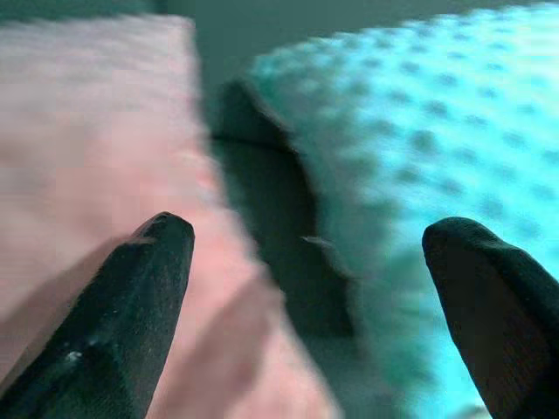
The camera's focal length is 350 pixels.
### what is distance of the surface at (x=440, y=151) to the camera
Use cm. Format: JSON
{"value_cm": 18.5}

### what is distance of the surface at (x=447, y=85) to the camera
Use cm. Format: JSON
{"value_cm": 20.7}

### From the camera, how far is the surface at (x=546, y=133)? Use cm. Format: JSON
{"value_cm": 19.1}

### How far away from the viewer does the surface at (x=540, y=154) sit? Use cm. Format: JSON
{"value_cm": 18.6}

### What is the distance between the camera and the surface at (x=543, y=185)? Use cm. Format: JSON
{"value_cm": 17.9}

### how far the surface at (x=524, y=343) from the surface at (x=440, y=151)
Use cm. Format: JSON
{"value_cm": 13.7}

